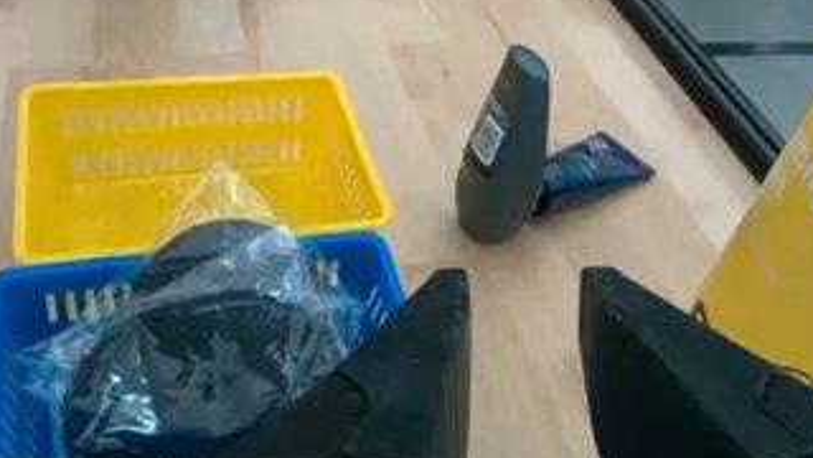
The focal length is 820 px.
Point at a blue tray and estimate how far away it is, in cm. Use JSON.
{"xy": [41, 296], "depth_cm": 30.5}
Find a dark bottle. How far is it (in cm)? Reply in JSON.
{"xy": [504, 153], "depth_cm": 39.8}
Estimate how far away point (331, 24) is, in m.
0.574
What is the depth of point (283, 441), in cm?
6.2
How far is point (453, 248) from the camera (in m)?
0.437
